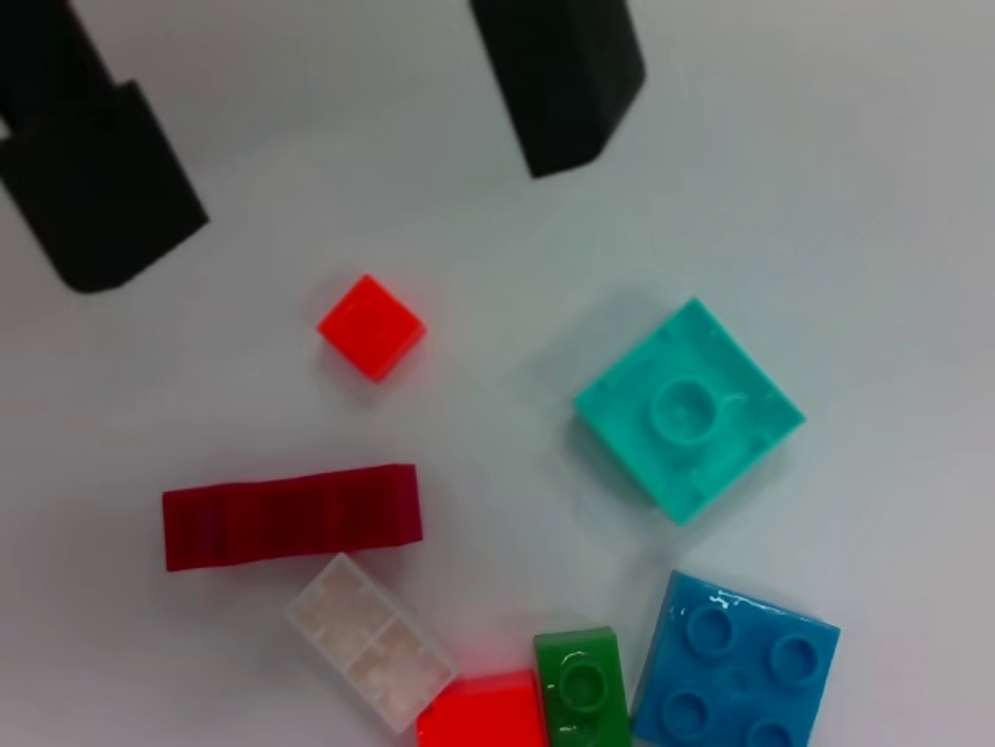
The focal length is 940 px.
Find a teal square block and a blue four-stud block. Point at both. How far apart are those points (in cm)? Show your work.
Teal square block: at (689, 413), depth ≈ 18.4 cm
Blue four-stud block: at (737, 665), depth ≈ 17.7 cm
Offset in the image plane ≈ 4.7 cm
Depth offset = 18.4 - 17.7 = 0.7 cm
Straight-line distance = sqrt(offset in the image plane^2 + depth offset^2) = sqrt(4.7^2 + 0.7^2) = 4.8 cm
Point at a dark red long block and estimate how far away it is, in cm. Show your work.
Pixel: (358, 509)
Edges: (165, 531), (419, 502)
Size in pixels = sqrt((419 - 165)^2 + (531 - 502)^2) = 256 px
Actual size ≈ 4.9 cm
Distance from the camera = focal length * actual size / size in pixels = 940 * 4.9 / 256 = 18.0 cm
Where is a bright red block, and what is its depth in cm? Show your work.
Pixel: (367, 327)
Edges: (340, 300), (401, 356)
Size in pixels = sqrt((401 - 340)^2 + (356 - 300)^2) = 83 px
Actual size ≈ 1.7 cm
Distance from the camera = focal length * actual size / size in pixels = 940 * 1.7 / 83 = 19.3 cm
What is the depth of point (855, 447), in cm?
18.9
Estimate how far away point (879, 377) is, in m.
0.190
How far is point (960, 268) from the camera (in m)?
0.192
